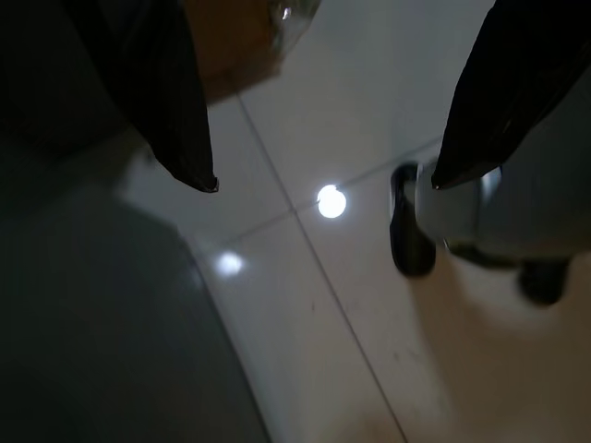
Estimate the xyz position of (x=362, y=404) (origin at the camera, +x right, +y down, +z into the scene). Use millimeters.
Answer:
(107, 286, 570)

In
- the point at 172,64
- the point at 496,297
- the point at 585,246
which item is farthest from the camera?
the point at 496,297

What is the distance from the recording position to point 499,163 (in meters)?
0.09

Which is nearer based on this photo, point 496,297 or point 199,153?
point 199,153

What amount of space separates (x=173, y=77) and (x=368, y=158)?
0.56 meters

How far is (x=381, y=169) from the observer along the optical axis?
1.983 feet

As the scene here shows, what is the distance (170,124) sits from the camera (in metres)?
0.08

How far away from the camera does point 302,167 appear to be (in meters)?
0.63

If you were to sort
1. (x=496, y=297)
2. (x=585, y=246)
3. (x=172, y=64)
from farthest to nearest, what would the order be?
(x=496, y=297) > (x=585, y=246) > (x=172, y=64)

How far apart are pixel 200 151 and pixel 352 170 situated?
0.54 m

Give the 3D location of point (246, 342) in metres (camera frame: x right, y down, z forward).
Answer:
(-0.081, 0.201, 0.611)

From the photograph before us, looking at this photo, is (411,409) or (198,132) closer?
(198,132)

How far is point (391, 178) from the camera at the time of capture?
0.59m

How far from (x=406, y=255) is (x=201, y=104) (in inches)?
20.43

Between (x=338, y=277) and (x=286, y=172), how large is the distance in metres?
0.20

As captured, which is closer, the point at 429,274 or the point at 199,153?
the point at 199,153

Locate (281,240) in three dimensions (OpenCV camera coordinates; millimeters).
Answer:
(-23, 29, 627)

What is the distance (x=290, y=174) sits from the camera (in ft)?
2.08

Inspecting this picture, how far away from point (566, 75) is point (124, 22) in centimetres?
8.0

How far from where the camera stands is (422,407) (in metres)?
0.58

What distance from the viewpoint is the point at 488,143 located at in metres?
0.08

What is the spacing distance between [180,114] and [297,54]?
63.4 cm

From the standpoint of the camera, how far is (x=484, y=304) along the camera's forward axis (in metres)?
0.58
